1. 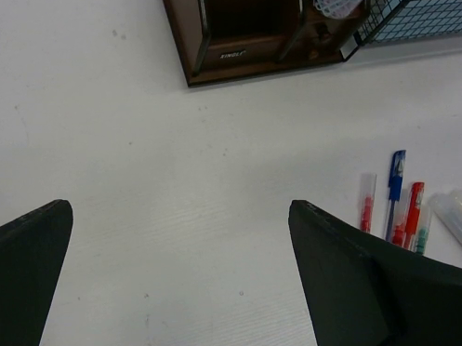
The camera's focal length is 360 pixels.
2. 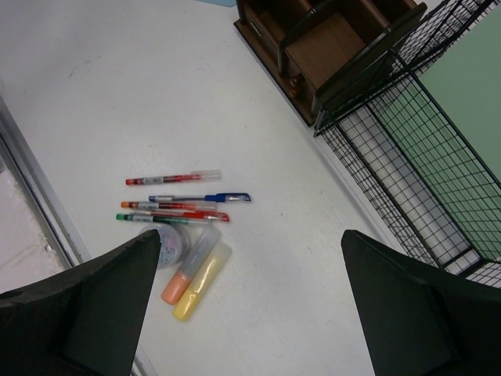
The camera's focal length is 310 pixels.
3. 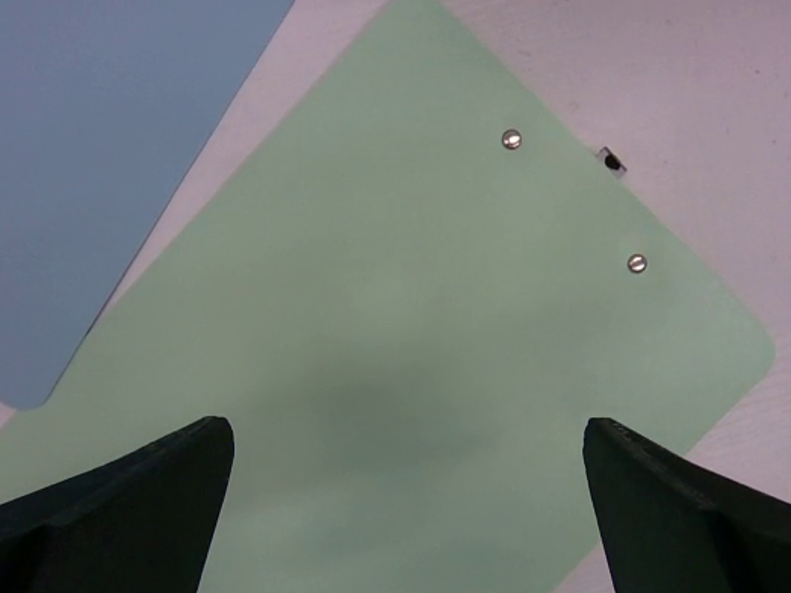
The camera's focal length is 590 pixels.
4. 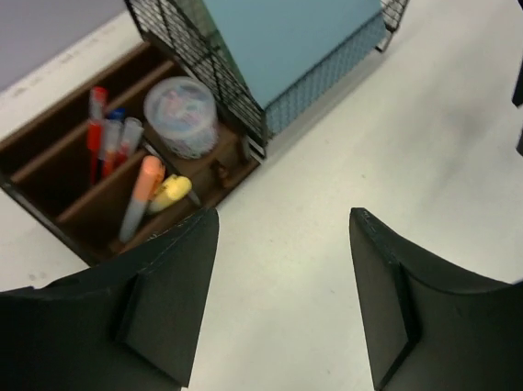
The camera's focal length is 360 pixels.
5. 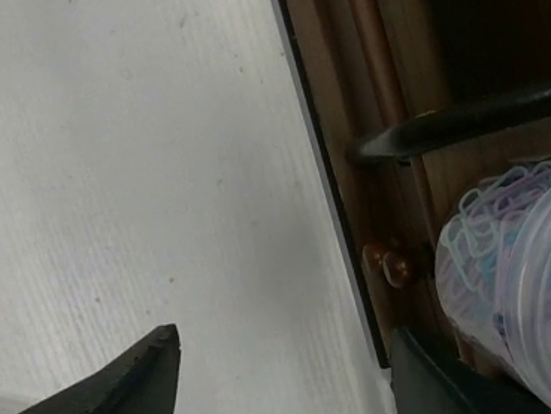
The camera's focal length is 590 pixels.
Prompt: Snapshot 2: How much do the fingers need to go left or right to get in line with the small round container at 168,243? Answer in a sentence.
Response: With respect to the gripper tips, the lateral displacement of the small round container at 168,243 is 10.7 centimeters left.

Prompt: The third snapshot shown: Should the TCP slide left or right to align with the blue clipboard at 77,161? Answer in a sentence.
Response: Compared with the jaws, the blue clipboard at 77,161 is off to the left.

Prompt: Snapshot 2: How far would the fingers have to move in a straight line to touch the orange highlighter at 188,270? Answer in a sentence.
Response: The gap between the jaw tips and the orange highlighter at 188,270 is about 29.9 centimeters.

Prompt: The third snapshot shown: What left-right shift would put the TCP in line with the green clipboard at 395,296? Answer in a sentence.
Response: Measured left/right from the fingertips, the green clipboard at 395,296 sits 0.8 centimeters left.

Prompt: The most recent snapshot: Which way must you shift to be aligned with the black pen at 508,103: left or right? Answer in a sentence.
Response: To bring the tool in line with the black pen at 508,103, nudge it right.

